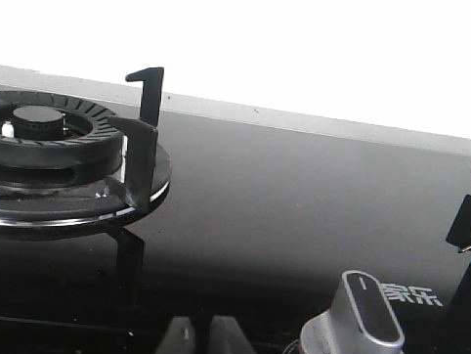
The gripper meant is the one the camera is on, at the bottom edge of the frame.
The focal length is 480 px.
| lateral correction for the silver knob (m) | right by 0.054 |
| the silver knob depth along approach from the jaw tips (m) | 0.043 |
